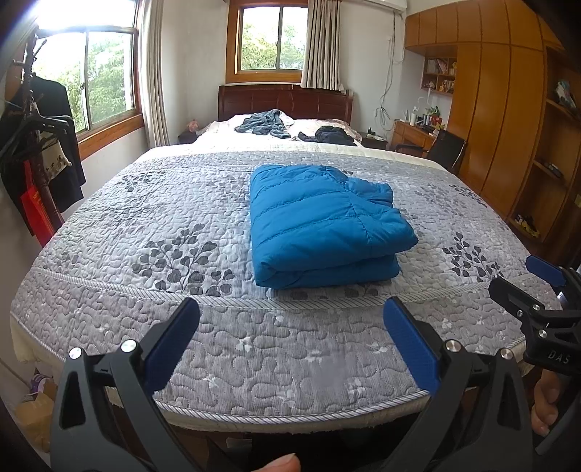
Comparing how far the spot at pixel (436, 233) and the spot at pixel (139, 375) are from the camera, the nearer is the spot at pixel (139, 375).
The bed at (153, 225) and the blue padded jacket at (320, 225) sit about thirty-five centimetres from each other.
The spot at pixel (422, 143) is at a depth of two hundred seventeen centimetres.
